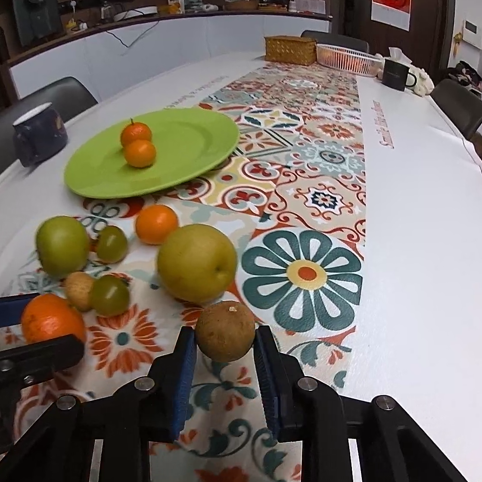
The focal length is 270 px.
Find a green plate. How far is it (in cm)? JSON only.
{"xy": [193, 139], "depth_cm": 30.8}
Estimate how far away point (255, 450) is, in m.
0.117
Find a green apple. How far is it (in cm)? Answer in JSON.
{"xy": [198, 258], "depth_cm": 14.8}
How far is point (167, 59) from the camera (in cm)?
123.7
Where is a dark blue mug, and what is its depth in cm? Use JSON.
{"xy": [40, 135], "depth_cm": 31.2}
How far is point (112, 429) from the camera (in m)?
0.056
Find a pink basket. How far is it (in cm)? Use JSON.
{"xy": [329, 56], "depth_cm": 65.5}
